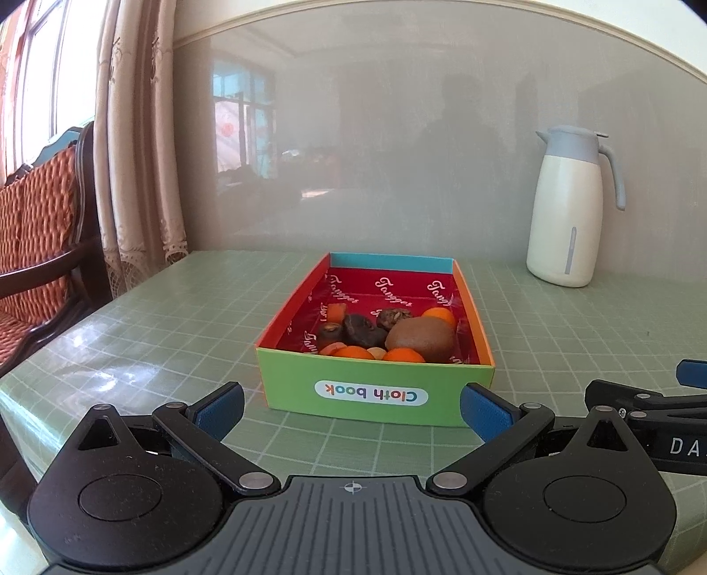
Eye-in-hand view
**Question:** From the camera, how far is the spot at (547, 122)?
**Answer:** Approximately 46.9 cm.

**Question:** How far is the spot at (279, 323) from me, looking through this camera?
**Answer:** Roughly 27.1 cm.

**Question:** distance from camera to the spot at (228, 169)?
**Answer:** 64.1 cm, roughly.

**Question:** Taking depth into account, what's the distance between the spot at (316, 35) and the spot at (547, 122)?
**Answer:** My estimate is 47.9 cm.

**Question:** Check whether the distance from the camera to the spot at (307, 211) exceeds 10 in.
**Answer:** yes

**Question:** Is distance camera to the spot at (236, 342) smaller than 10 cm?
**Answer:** no

